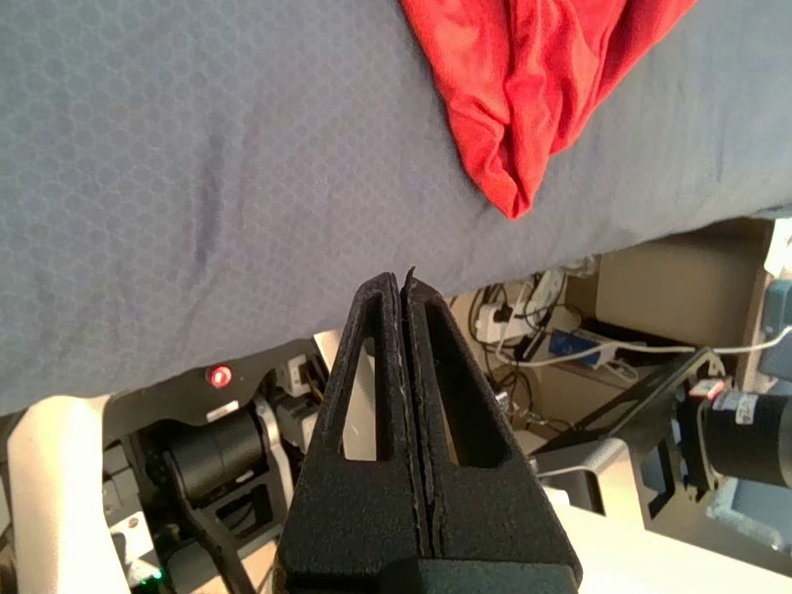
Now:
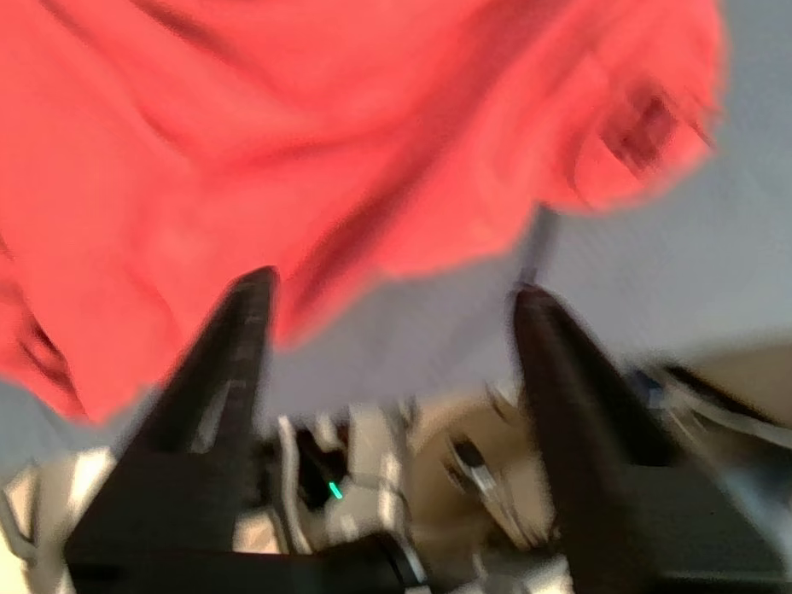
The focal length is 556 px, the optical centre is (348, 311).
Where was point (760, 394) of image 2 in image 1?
[669, 324]
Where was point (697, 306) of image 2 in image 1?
[646, 167]
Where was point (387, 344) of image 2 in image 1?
[420, 194]
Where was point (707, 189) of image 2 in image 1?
hidden
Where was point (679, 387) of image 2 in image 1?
[600, 338]
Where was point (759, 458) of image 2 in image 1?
hidden
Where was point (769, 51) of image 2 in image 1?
out of view
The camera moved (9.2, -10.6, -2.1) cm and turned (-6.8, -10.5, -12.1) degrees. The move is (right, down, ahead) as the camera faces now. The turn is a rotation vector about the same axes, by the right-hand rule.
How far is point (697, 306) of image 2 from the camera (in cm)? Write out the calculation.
Match in image 1: (646, 167)
Lens distortion: small
Corrected for the turn = (646, 167) rotated by (6.8, 10.5, 12.1) degrees = (844, 160)
Disparity in x = 844 − 697 = 147 px
Pixels from centre = 844 − 348 = 496 px
Depth = (focal length × move right − pixels from centre × move ahead) / disparity = (556 × 9.2 − 496 × (-2.1)) / 147 = (5115.2 − (-1041.6)) / 147 = 6156.8 / 147 = 41.9 cm
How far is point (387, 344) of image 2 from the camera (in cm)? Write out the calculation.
Match in image 1: (420, 194)
Lens distortion: small
Corrected for the turn = (420, 194) rotated by (6.8, 10.5, 12.1) degrees = (563, 147)
Disparity in y = 147 − 344 = -197 px
Pixels from centre = 147 − 311 = -164 px
Depth = (focal length × move down − pixels from centre × move ahead) / disparity = (556 × (-10.6) − (-164) × (-2.1)) / (-197) = (-5893.6 − 344.4) / (-197) = -6238 / (-197) = 31.7 cm
